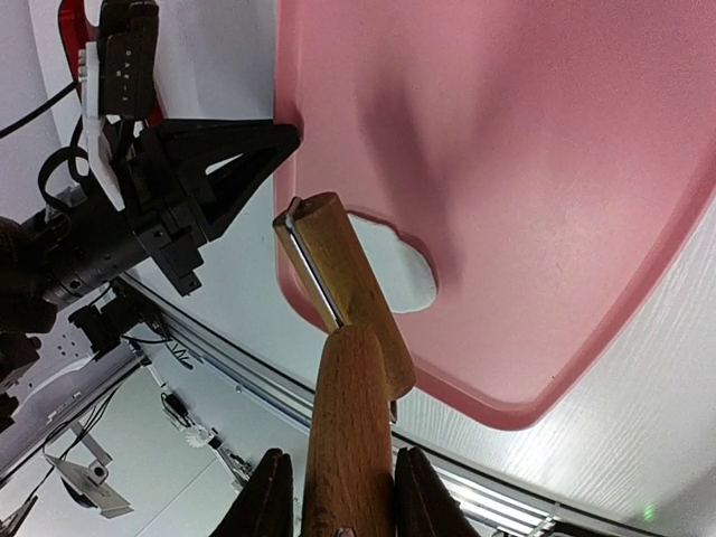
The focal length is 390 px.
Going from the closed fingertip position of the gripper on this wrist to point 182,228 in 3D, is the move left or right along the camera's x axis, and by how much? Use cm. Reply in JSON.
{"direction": "left", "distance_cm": 8.5}

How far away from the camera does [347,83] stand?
189 mm

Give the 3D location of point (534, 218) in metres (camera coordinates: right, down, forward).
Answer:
(0.089, -0.024, 0.170)

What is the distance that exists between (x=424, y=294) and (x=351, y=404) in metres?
0.137

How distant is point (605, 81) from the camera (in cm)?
11.8

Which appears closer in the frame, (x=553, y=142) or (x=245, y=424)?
(x=553, y=142)

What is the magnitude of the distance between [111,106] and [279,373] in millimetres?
366

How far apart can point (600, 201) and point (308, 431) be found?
419 millimetres

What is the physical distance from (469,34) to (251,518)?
0.602 ft

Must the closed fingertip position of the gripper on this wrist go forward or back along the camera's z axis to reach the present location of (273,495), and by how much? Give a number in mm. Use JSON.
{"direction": "back", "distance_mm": 22}

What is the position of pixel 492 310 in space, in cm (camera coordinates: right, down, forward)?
(8.3, 2.4, 21.4)

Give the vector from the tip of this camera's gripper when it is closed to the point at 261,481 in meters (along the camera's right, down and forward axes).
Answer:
(-0.023, -0.003, -0.016)

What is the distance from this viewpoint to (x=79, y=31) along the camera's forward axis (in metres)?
0.320

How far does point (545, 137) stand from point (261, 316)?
1.039ft

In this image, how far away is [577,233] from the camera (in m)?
0.161

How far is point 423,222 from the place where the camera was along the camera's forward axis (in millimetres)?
210

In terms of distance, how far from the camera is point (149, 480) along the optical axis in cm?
146.5

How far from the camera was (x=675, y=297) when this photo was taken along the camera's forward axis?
5.57 inches

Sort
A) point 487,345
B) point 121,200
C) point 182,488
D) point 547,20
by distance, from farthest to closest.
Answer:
point 182,488 → point 487,345 → point 121,200 → point 547,20

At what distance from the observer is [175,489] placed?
5.031 ft

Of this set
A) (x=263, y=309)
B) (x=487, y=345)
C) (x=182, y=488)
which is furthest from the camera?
(x=182, y=488)

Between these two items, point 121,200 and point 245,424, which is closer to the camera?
point 121,200

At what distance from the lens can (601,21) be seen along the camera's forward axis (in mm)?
106

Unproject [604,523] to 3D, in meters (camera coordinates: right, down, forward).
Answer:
(0.234, 0.233, 0.247)

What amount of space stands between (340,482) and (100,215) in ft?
0.565

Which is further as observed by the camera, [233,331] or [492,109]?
[233,331]

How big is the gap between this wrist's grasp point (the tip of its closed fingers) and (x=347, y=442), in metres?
0.006
